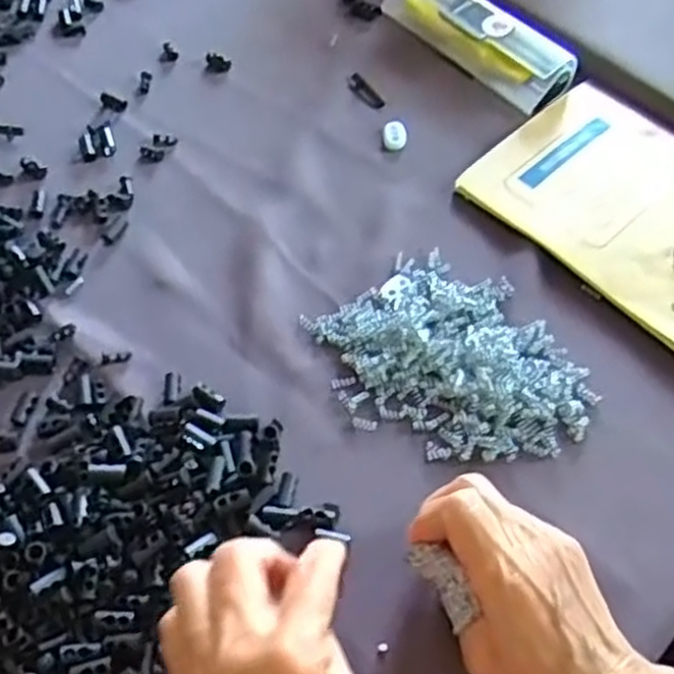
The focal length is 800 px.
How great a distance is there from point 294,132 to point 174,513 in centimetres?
28.2

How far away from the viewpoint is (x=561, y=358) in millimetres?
452

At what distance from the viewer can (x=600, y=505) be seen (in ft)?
1.352

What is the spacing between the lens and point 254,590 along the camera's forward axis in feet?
1.064

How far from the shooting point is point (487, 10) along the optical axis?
22.64 inches

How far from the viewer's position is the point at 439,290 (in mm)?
475

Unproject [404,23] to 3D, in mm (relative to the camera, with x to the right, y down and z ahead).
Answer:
(53, -243, 613)

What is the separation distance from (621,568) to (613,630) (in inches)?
1.98

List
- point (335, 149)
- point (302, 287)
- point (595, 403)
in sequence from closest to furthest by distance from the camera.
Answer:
point (595, 403)
point (302, 287)
point (335, 149)

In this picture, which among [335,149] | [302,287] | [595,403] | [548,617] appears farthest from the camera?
[335,149]

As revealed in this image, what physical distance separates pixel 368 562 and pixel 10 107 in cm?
41.0

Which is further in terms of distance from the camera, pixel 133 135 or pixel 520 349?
pixel 133 135

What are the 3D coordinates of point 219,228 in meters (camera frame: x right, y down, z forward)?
(-0.075, -0.069, 0.506)

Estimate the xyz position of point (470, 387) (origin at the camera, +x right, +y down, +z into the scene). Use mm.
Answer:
(72, 27, 432)

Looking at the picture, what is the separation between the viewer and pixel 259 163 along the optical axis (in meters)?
0.539

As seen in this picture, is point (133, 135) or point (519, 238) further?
point (133, 135)

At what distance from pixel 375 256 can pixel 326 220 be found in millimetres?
42

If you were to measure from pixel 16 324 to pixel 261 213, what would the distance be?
16.2cm

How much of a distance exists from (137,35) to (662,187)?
40.0 centimetres

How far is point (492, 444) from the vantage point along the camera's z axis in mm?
424

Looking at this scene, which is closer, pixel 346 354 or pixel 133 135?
pixel 346 354

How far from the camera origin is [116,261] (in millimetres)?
496

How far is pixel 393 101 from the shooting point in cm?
56.9
